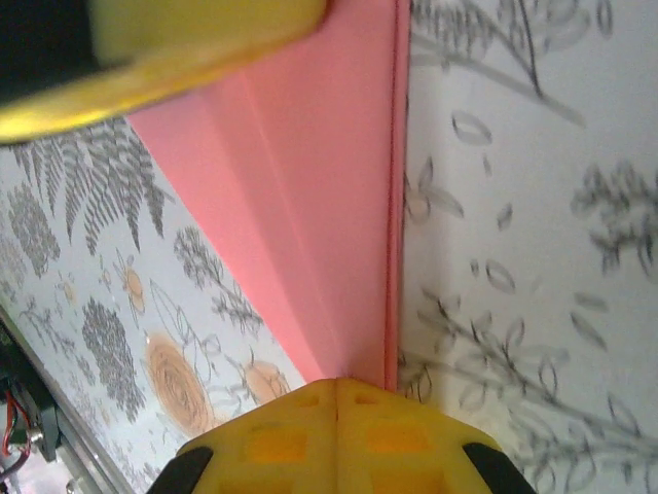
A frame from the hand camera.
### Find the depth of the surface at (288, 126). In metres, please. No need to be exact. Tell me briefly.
Around 0.08 m.

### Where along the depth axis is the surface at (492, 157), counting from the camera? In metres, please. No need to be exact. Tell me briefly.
Maybe 0.06 m.

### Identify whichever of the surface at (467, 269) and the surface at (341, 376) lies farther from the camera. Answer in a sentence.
The surface at (341, 376) sits farther back.

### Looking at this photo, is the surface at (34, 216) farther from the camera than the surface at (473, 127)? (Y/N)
Y.

